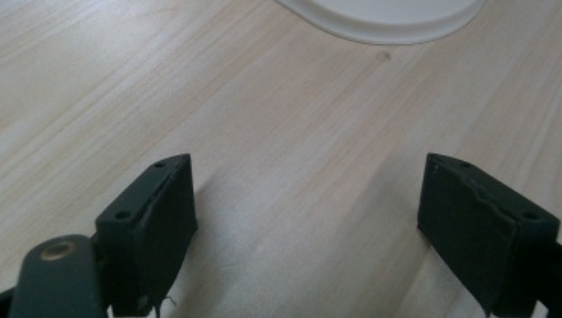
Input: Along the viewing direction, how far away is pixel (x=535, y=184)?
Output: 4.4in
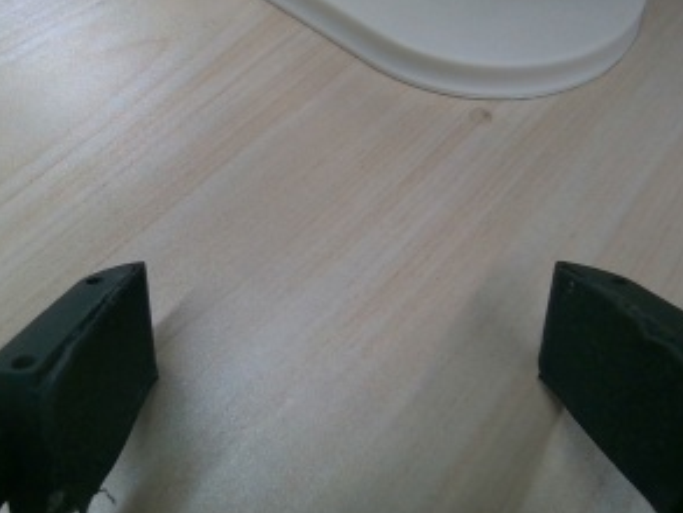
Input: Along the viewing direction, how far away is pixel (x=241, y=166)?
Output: 5.1in
